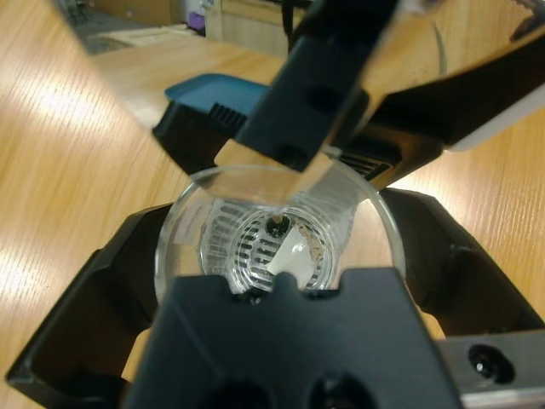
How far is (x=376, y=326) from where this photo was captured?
4.6cm

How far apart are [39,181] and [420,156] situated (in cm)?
25.5

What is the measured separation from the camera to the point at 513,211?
186 millimetres

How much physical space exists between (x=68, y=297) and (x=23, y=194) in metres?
0.20

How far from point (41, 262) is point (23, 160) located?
83mm

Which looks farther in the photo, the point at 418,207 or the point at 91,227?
the point at 91,227

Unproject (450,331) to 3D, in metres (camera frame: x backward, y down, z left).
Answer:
(-0.079, 0.035, -0.055)

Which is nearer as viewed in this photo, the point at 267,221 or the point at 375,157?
the point at 375,157

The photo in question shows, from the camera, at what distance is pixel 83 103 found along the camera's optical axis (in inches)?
7.92

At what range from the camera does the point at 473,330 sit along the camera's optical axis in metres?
0.07

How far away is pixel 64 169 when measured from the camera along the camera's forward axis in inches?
7.61

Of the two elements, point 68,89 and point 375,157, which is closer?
point 375,157

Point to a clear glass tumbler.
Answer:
[273, 229]

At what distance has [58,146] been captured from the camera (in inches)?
7.72

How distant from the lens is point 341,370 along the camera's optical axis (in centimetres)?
4.1

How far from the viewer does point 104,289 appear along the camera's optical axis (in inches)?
2.88

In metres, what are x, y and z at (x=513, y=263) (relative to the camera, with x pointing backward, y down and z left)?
(-0.181, 0.031, -0.171)

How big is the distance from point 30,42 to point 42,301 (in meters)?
0.23
